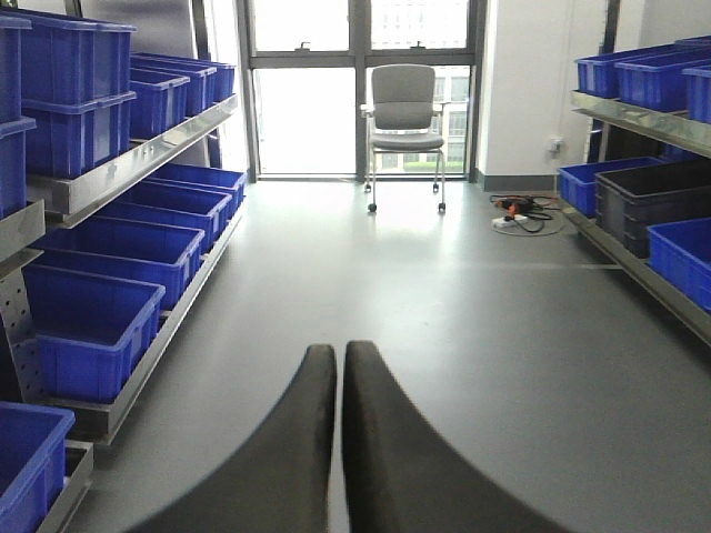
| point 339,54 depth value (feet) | 13 |
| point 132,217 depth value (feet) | 7 |
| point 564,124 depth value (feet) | 12 |
